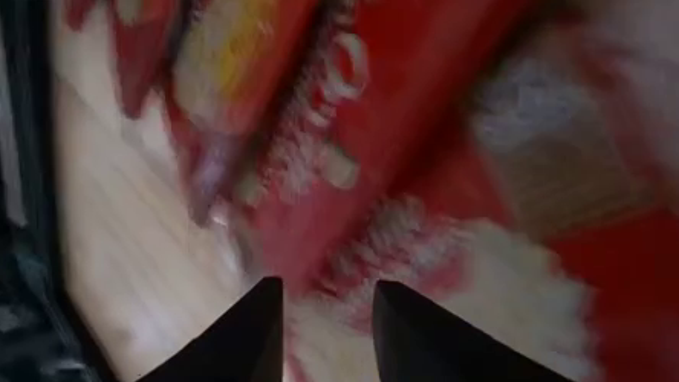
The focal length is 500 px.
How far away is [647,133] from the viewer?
0.345 feet

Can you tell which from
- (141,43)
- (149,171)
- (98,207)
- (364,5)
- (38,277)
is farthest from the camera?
(38,277)

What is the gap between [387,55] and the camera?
10.3 centimetres

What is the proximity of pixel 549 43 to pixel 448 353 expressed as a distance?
7.5 cm

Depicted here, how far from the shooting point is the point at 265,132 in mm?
139

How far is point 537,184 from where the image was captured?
0.12m

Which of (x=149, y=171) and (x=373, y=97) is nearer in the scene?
(x=373, y=97)

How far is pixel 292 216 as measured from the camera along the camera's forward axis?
0.14 m

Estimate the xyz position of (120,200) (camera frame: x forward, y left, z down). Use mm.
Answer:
(314, 145, 6)

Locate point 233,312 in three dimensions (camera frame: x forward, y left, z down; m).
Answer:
(0.082, 0.018, 0.021)

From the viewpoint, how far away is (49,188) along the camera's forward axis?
16.16 inches

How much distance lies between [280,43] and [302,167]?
0.03 m

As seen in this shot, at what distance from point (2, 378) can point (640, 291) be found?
367.5 cm

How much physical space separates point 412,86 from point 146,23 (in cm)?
12.0

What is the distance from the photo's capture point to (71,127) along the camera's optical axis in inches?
13.63

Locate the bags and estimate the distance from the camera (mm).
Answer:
[410,119], 105 mm

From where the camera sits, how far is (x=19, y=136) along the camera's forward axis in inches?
15.88

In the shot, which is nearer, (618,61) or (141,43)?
(618,61)
